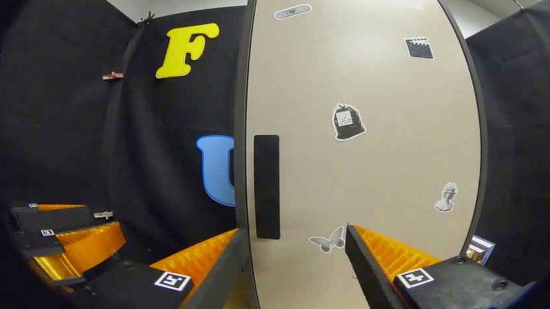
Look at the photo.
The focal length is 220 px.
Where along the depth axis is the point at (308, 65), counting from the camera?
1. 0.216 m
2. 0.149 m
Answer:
1
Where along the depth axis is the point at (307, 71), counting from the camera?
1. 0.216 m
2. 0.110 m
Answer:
1
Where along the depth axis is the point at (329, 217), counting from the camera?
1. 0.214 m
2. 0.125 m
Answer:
1
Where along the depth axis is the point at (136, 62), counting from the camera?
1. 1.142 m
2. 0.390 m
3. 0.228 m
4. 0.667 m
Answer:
4
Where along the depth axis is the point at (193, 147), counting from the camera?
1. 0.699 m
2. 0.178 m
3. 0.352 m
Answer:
1
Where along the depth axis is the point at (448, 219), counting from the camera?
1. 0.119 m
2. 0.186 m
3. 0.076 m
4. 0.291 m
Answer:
2
